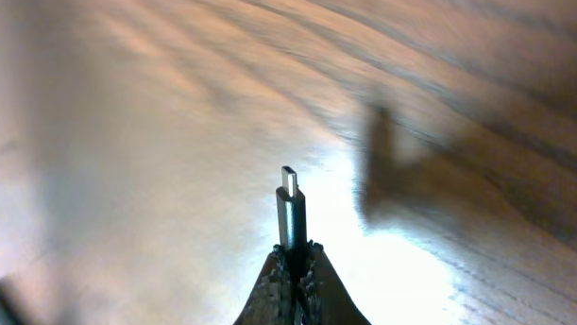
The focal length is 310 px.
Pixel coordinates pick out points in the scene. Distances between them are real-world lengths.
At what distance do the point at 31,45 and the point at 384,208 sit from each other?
29.7 centimetres

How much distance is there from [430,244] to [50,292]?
40.0 centimetres

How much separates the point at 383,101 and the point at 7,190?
43.1 centimetres

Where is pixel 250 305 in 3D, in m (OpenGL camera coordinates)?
(-0.008, -0.031, -0.066)

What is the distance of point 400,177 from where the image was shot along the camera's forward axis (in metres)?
0.11

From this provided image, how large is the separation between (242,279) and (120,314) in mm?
157

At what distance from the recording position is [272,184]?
0.14m

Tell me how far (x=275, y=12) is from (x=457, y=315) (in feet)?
0.43

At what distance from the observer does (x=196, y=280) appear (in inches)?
7.15

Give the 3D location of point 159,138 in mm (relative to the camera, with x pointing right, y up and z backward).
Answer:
(-74, 14, -176)

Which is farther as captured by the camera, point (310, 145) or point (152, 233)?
point (152, 233)

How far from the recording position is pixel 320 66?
115 mm

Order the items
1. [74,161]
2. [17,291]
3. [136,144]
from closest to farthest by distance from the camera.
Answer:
[136,144], [74,161], [17,291]

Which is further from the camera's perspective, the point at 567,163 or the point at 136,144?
the point at 136,144

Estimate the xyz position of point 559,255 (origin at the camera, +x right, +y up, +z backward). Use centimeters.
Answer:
(7.8, -2.7, -8.7)

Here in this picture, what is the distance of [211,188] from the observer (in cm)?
16.0

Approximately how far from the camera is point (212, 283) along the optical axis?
0.17m

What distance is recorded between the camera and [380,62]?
104 mm

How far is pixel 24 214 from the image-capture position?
33.2cm

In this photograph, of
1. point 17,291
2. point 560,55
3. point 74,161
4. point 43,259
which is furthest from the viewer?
point 17,291

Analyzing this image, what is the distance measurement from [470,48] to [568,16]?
0.071 ft

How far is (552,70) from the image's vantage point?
0.265 feet

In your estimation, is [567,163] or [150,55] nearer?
[567,163]
